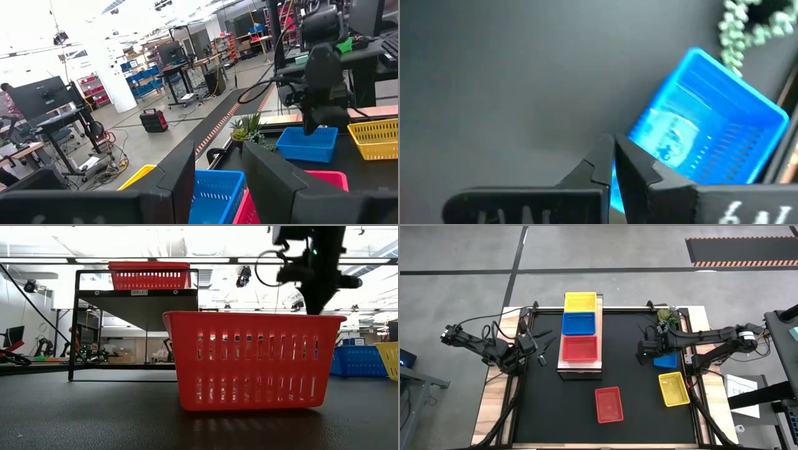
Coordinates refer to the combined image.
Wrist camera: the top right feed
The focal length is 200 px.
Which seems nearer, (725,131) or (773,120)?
(773,120)

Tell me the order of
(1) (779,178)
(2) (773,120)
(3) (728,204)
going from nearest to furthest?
1. (3) (728,204)
2. (2) (773,120)
3. (1) (779,178)

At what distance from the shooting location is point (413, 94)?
21.0cm

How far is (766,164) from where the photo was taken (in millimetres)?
236

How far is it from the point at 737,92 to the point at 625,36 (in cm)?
12.7

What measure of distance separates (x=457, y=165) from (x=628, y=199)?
0.701 feet

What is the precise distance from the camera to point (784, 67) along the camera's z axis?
243 mm

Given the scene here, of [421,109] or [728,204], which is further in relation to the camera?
[421,109]

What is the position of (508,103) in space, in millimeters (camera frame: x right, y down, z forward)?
(-98, -9, 219)

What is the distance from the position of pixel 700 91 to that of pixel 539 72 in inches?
7.04

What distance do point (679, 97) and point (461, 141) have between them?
24.7cm

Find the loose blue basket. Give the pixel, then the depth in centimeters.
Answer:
[711, 131], 23.8 centimeters

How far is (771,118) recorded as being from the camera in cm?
19.1

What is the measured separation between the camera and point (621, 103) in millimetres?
229

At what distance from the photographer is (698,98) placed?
0.234 m

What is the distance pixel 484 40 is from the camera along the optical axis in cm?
21.5

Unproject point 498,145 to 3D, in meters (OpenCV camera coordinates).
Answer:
(-0.109, 0.036, 0.219)

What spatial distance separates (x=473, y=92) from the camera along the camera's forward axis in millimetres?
215
